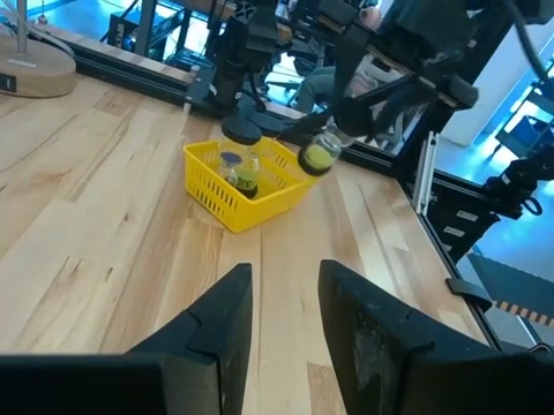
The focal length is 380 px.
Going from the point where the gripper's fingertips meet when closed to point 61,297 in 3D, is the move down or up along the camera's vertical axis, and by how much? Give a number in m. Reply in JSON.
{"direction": "down", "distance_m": 0.050}

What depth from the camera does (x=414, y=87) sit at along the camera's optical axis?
0.377 m

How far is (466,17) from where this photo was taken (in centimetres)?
31.8

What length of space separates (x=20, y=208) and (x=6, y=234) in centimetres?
3.7

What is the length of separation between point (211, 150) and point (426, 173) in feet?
1.322

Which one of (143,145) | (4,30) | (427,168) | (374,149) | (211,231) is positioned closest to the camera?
(211,231)

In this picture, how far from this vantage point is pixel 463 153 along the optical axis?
3909mm

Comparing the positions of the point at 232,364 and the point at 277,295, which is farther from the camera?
the point at 277,295

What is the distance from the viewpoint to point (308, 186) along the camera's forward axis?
0.471m

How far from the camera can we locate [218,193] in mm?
405

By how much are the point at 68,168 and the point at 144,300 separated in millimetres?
195

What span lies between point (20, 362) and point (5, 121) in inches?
19.98

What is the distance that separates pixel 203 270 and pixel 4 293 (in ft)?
0.532

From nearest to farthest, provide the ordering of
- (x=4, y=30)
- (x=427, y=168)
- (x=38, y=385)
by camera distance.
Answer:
(x=38, y=385) → (x=4, y=30) → (x=427, y=168)

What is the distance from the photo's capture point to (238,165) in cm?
42.3

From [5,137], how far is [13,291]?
224 mm

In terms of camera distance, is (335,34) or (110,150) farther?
(110,150)

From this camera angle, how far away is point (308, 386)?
0.989ft

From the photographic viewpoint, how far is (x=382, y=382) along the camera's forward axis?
6.7cm

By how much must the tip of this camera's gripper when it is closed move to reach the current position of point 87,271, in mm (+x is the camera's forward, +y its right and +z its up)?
(196, -164, -34)

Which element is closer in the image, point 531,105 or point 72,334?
point 72,334

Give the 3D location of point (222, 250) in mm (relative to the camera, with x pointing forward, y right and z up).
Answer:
(390, -58, -46)

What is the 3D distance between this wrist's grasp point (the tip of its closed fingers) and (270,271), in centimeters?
28.8

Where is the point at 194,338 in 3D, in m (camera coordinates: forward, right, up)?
(0.061, -0.014, -0.022)

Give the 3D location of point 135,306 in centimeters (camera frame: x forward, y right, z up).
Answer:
(29.9, -11.6, -8.1)

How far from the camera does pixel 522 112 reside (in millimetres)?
3894

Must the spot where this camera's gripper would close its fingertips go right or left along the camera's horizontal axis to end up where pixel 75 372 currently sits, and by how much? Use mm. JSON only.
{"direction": "left", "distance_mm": 22}
